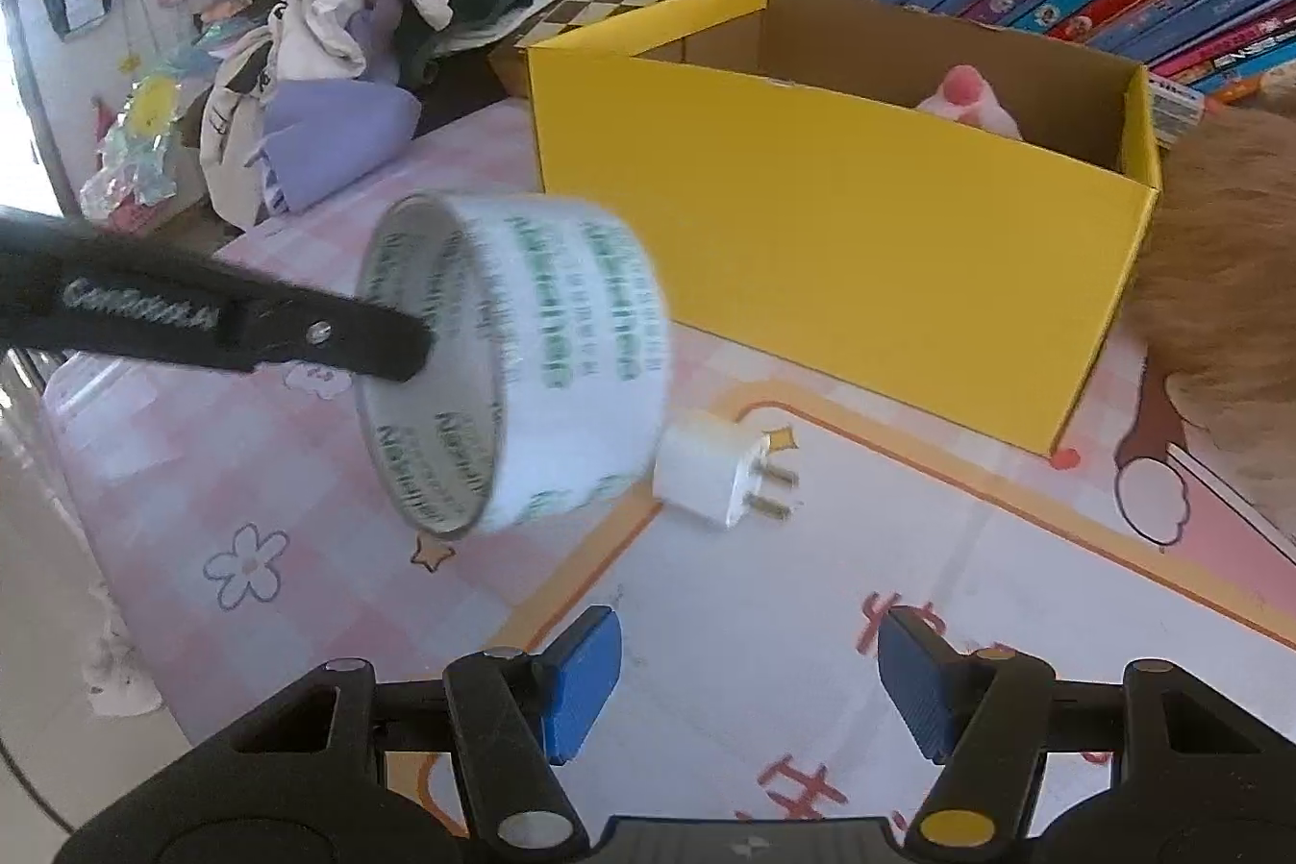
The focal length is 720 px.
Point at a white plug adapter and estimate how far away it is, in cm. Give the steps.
Location: (717, 470)
Endpoints: (709, 524), (741, 426)
Size in pixels = sqrt((741 - 709)**2 + (524 - 426)**2) = 103 px
Real size ~ 3.2 cm
Depth = focal length * real size / size in pixels = 720 * 3.2 / 103 = 22.4 cm
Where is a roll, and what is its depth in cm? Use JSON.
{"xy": [539, 350], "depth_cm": 13.4}
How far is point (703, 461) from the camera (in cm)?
22.1
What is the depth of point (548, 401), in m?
0.136
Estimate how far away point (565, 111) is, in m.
0.261
